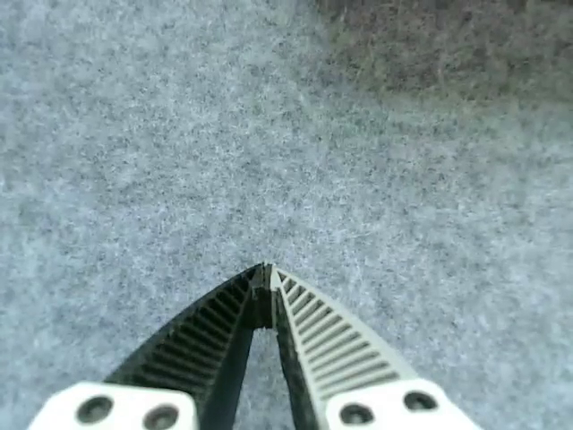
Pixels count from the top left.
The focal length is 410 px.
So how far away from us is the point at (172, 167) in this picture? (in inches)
about 5.6 in
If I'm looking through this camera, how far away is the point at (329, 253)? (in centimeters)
about 14.1 cm
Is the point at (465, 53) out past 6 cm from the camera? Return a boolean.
true
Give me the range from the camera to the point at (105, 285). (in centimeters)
about 13.8 cm
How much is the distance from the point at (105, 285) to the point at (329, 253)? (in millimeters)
about 77 mm
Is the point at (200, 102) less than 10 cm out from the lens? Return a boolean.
false
